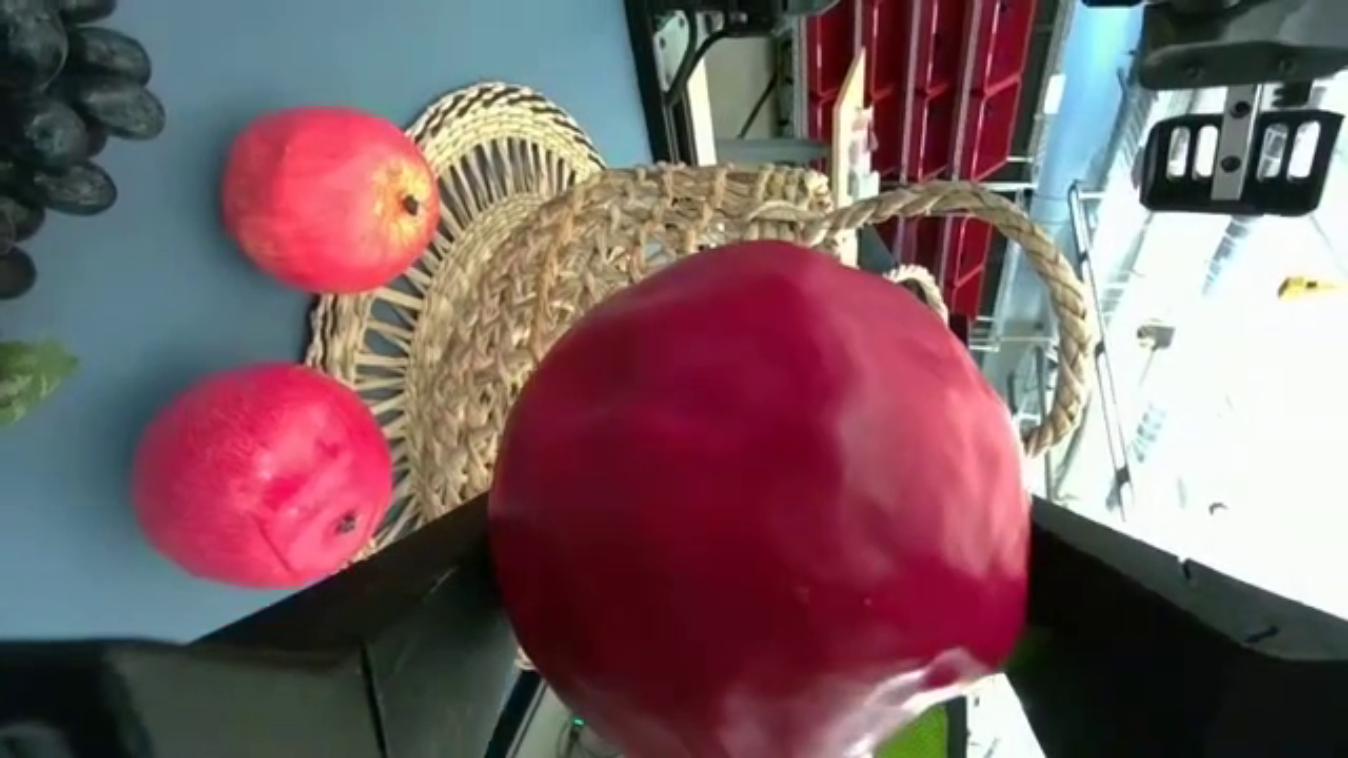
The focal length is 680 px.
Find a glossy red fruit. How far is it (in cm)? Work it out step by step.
Pixel: (329, 182)
Endpoints: (330, 108), (330, 291)
Apparent size = 291 - 108 = 183 px
True size ≈ 6.7 cm
Depth = focal length × true size / apparent size = 680 × 6.7 / 183 = 24.9 cm
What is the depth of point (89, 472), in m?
0.226
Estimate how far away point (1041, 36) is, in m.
3.626
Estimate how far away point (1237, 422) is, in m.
3.758
